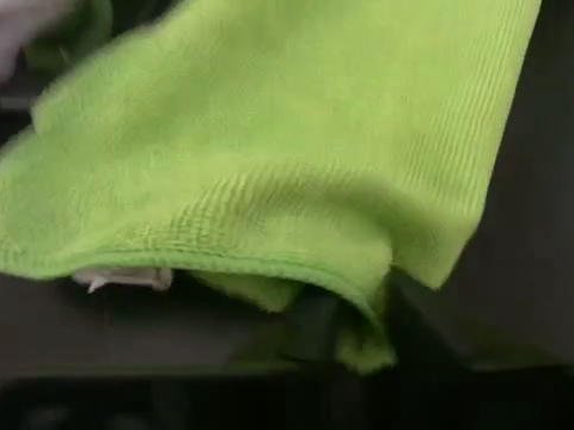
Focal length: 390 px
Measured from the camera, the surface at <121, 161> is 0.12m away.
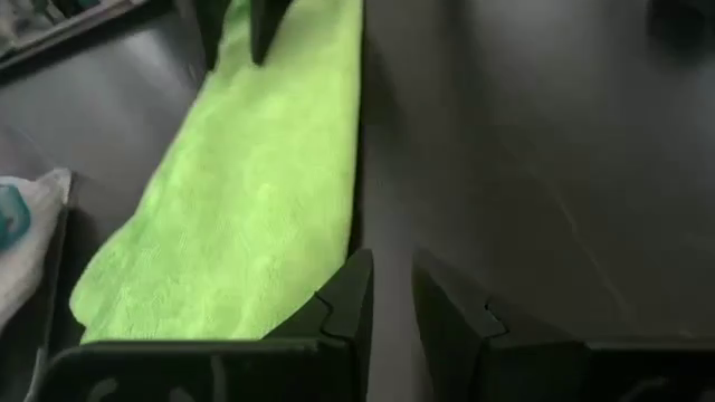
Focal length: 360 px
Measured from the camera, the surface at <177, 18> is 0.48m away.
